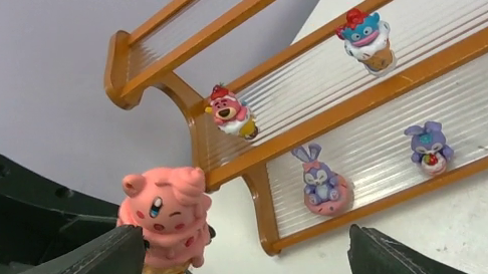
Would pushing the pink bear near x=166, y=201 to the left, as seen from the camera, move it toward the cake toy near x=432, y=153?
A. no
B. yes
A. no
If this image had been mistakenly mirrored left-to-right, on which side of the cake toy would the pink bear appear, right or left?
A. right
B. left
A. right
If this photo were flipped upside down, would the pink bear appear above the cake toy?
A. no
B. yes
B. yes
In pixel coordinates with the origin at the top-left and y increasing downward, which has the smaller y value: the cake toy or the pink bear?
A. the cake toy
B. the pink bear
A. the cake toy
